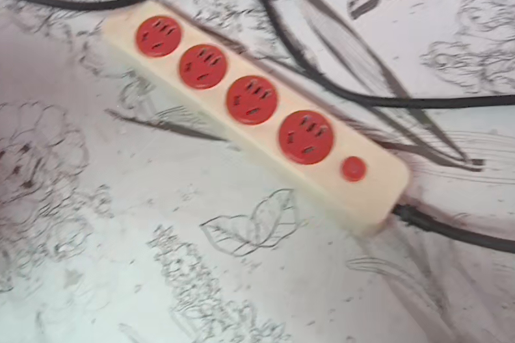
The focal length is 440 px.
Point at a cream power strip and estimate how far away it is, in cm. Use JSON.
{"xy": [335, 164], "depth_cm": 27.7}
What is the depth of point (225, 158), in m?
0.317
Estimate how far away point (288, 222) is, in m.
0.293
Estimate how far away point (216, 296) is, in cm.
27.7
